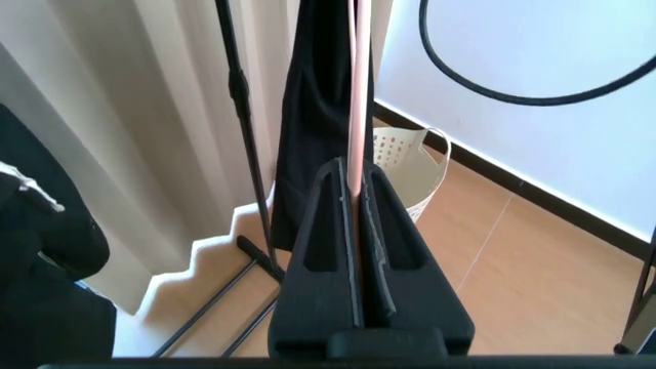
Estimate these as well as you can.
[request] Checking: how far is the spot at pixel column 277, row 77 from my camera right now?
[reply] 100.2 cm.
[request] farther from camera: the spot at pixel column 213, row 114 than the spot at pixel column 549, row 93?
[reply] No.
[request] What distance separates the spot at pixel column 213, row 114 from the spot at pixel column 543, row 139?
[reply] 116.9 cm.
